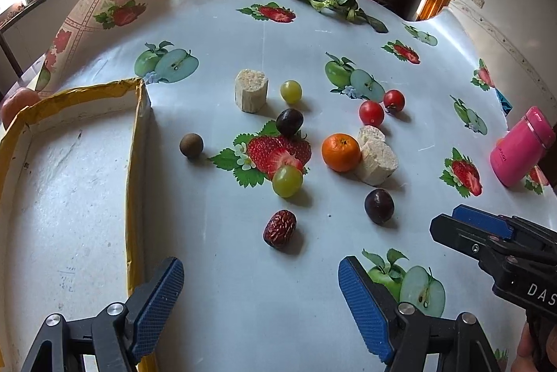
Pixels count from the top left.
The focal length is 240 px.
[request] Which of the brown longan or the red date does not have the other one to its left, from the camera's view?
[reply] the brown longan
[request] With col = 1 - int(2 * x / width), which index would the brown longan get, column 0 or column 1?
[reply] column 1
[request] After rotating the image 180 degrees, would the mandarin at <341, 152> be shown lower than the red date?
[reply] yes
